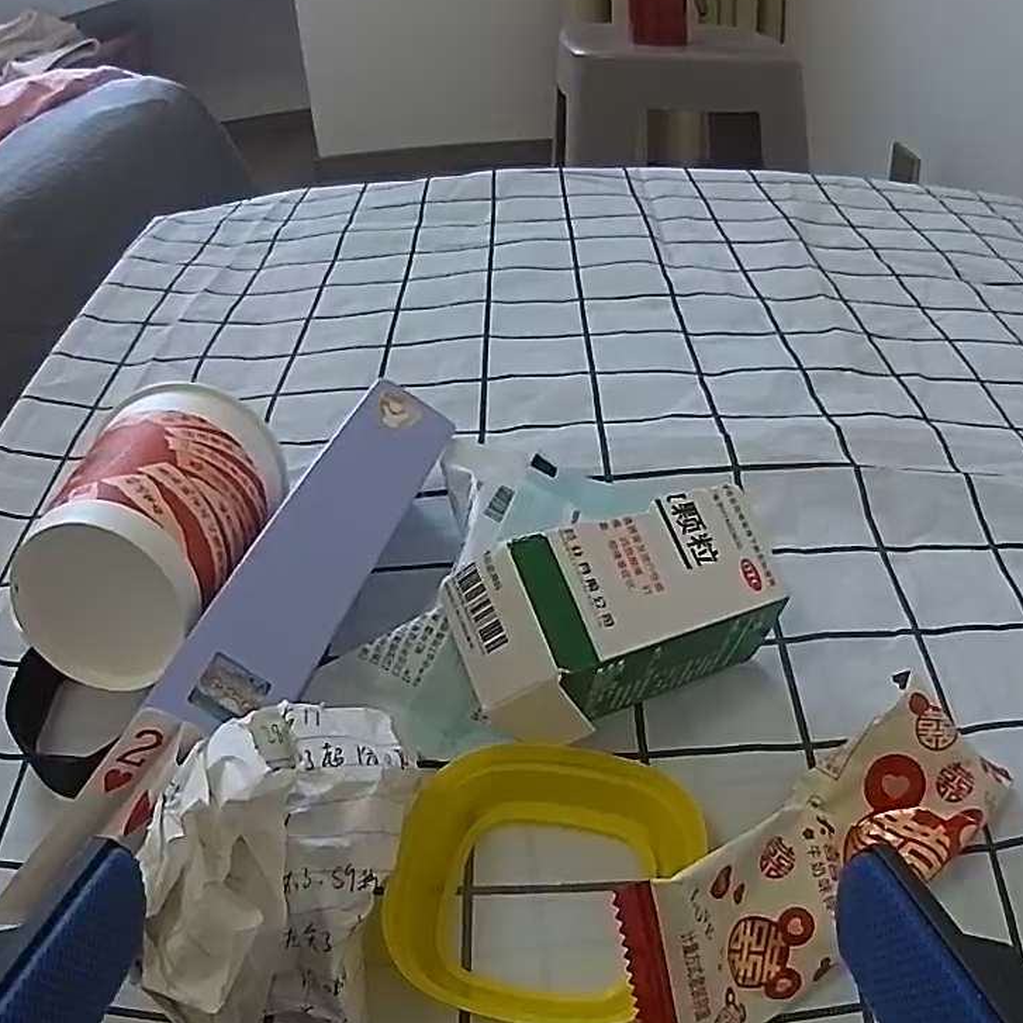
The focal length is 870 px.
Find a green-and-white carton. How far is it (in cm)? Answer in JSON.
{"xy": [588, 619], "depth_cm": 20.7}
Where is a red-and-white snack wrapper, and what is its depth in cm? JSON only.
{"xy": [721, 943], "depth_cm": 16.6}
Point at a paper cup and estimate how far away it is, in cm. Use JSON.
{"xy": [182, 480], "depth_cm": 22.4}
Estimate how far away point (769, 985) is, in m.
0.170
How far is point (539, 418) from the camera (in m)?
0.340
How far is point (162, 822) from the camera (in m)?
0.149
